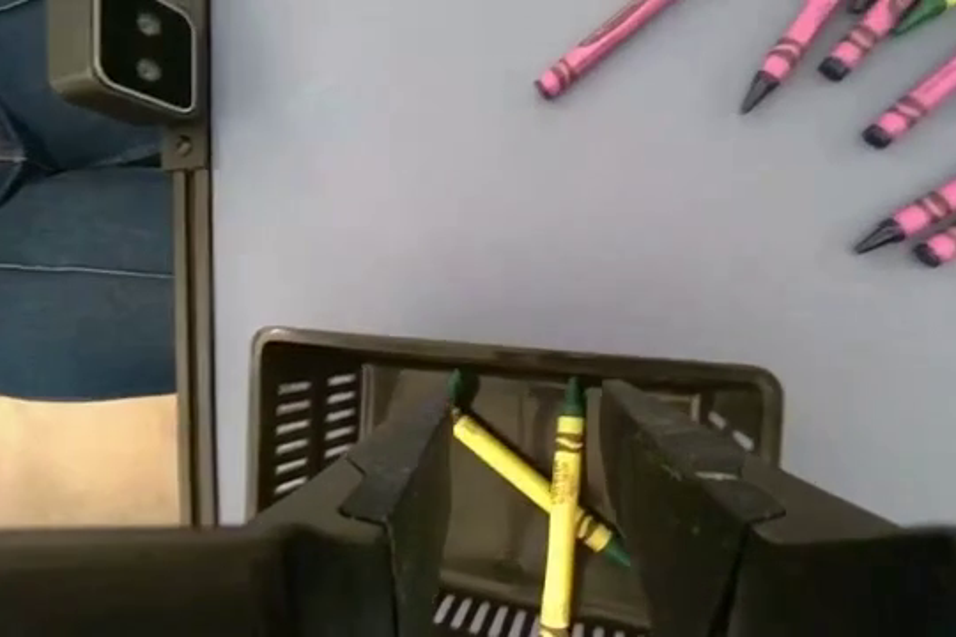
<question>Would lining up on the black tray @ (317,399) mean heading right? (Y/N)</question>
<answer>N.</answer>
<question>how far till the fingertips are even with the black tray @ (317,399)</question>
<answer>9 cm.</answer>
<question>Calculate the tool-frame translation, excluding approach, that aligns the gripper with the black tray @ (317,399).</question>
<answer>Left 7 cm and down 5 cm.</answer>
